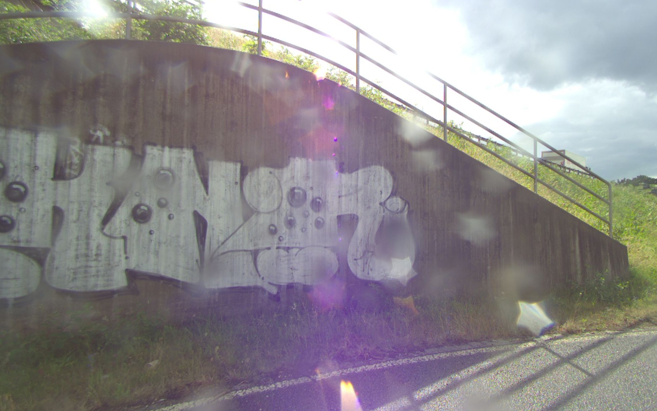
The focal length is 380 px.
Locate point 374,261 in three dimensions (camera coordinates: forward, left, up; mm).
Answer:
(6319, -770, -896)

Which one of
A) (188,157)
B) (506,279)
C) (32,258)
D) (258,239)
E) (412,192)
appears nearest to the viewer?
(32,258)

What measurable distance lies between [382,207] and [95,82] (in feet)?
14.6

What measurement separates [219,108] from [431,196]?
3.88m

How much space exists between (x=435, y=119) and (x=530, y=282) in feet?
11.8

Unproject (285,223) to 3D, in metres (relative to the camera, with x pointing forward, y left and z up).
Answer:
(5.78, 0.65, -0.26)

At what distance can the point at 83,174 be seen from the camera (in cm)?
465

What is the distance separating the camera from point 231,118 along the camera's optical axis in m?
5.54

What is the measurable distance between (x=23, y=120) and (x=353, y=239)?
4.55 meters

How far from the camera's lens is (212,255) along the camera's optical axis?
531 cm

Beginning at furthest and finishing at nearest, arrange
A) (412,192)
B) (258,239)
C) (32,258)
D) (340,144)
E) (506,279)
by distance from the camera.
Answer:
(506,279) → (412,192) → (340,144) → (258,239) → (32,258)

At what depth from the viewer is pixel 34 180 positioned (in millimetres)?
4435

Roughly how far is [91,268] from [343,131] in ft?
13.1

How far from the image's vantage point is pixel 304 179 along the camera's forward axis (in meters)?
5.97

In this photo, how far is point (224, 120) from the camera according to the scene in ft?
17.9

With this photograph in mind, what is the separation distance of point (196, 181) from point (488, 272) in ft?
17.6

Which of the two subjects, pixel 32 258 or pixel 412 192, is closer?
pixel 32 258

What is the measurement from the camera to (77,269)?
4.58 metres

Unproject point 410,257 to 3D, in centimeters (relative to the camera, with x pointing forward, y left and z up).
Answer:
(650, -144, -86)

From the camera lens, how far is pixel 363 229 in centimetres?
628

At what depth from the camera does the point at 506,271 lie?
7.18 metres

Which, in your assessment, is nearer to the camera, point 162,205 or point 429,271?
point 162,205

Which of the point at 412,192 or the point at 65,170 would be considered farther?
the point at 412,192
